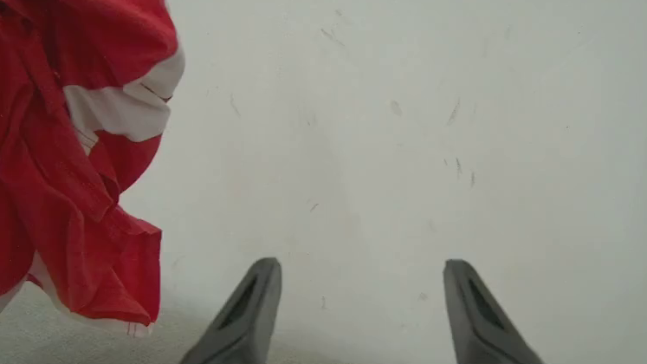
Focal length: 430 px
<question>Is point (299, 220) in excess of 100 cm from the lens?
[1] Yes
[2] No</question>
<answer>2</answer>
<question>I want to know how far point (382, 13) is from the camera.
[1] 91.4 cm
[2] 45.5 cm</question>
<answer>2</answer>
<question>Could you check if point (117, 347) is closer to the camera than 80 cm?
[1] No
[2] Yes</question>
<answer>2</answer>
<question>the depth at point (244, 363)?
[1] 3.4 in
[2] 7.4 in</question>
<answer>1</answer>
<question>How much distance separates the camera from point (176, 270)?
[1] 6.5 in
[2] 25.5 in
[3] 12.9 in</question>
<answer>2</answer>
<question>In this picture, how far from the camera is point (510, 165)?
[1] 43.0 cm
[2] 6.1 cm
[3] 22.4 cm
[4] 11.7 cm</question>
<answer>1</answer>
